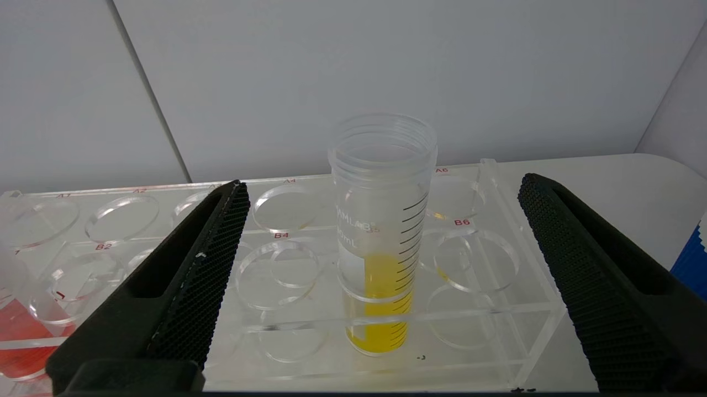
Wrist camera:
Checking: how far is the spot at (0, 273) from my camera right now?
Approximately 5.5in
How far is the yellow-pigment tube at (380, 259) from where the picture was taken?
Approximately 4.3in
Check whether the distance from the camera to the spot at (447, 368) is below 2.6in. Answer yes or no.
No
Quick one: depth of the spot at (464, 123)?
Approximately 11.5in
